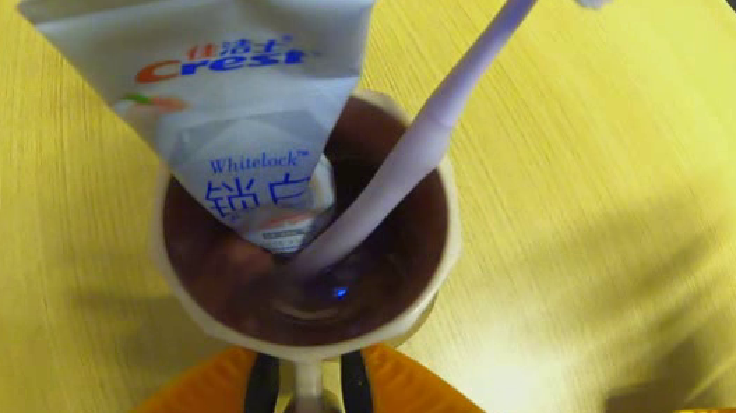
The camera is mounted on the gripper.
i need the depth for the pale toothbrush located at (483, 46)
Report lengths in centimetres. approximately 9.0 centimetres
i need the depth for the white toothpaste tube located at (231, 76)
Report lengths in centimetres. approximately 6.2 centimetres
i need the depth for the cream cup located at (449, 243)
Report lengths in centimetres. approximately 10.6 centimetres
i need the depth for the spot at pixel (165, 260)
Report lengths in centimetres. approximately 9.5 centimetres
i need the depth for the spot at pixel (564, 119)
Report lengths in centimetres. approximately 22.7 centimetres
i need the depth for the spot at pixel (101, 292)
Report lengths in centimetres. approximately 17.9 centimetres
